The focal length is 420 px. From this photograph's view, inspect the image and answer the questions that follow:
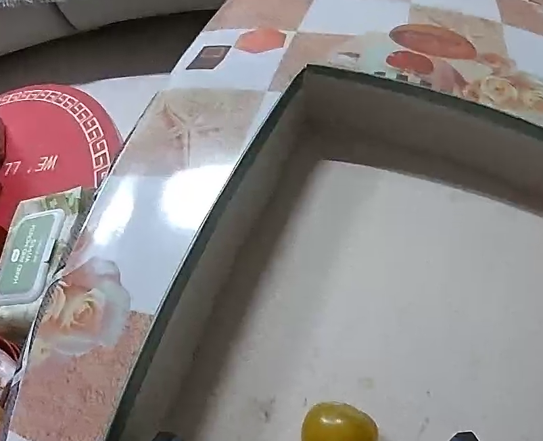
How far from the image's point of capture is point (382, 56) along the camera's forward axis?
22.4 cm

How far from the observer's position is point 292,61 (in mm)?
228

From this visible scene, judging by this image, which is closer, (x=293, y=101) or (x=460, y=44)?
(x=293, y=101)

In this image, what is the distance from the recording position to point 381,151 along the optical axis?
0.181 metres

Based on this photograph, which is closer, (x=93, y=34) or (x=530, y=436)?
(x=530, y=436)

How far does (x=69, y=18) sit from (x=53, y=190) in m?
0.993

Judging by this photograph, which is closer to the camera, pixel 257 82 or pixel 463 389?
pixel 463 389

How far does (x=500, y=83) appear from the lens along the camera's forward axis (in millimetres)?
206

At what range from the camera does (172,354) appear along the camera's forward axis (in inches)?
4.86

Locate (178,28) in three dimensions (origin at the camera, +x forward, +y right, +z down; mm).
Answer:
(1275, -316, -658)

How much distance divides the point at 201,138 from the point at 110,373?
11.5cm

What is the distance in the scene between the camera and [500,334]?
0.128m

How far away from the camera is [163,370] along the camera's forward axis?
0.119 m

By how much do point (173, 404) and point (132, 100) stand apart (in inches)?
44.26

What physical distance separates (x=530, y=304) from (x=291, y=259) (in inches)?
3.68

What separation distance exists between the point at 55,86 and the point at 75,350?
62.1 cm

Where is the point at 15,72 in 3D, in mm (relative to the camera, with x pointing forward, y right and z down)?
(1371, -1006, -654)

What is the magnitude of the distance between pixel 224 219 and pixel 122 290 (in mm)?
57

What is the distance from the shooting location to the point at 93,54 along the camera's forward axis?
4.247ft

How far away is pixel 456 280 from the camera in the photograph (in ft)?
0.467

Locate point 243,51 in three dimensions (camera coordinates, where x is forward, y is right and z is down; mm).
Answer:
(240, -19, -104)

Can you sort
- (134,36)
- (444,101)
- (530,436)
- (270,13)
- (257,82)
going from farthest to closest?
(134,36) > (270,13) > (257,82) > (444,101) > (530,436)

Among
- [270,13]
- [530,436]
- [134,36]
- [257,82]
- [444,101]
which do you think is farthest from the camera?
[134,36]
